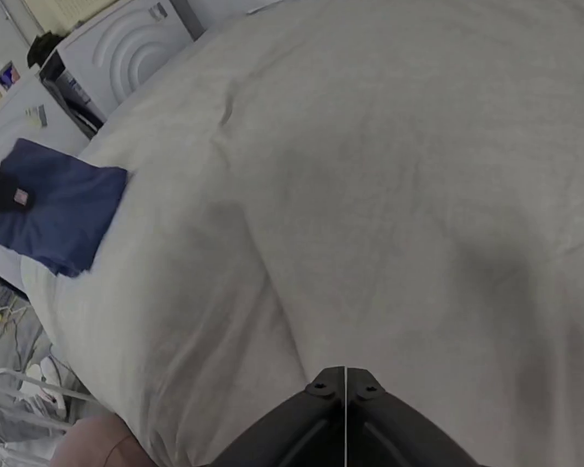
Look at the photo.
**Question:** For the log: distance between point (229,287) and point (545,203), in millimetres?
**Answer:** 236

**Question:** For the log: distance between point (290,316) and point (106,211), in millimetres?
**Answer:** 354

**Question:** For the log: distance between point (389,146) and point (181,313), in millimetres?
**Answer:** 222

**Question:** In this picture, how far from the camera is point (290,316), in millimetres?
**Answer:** 201

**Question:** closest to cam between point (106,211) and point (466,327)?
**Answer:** point (466,327)

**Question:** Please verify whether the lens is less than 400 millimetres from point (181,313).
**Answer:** Yes.

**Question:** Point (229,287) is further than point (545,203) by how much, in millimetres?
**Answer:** 80

